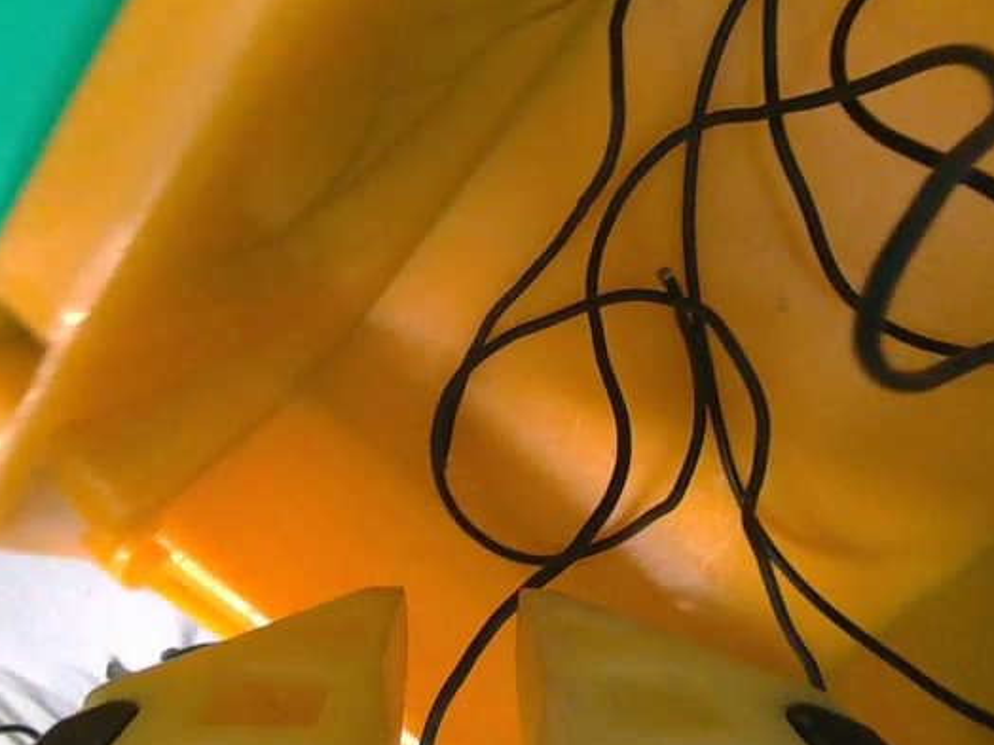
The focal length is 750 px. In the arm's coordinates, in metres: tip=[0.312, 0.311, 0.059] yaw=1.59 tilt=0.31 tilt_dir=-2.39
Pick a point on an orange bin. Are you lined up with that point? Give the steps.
Orange bin: at (334, 122)
Where the gripper would land: (506, 503)
Error right in the picture ~ -0.005 m
Error up in the picture ~ 0.059 m
Picture right, in the arm's axes = (cos(yaw), sin(yaw)) = (cos(1.59), sin(1.59)) = (-0.019, 1.000)
Picture up, in the arm's axes = (-sin(yaw), cos(yaw)) = (-1.000, -0.019)
Move = error right * picture right + error up * picture up = -0.005 * (-0.019, 1.000) + 0.059 * (-1.000, -0.019) = (-0.059, -0.006) m
Goal = tip + move = (0.312, 0.311) + (-0.059, -0.006) = (0.253, 0.305) m
Distance to move = sqrt((-0.059)**2 + (-0.006)**2) = 0.059 m
Lined up (within 0.02 m)? 0.059 >= 0.02, so no
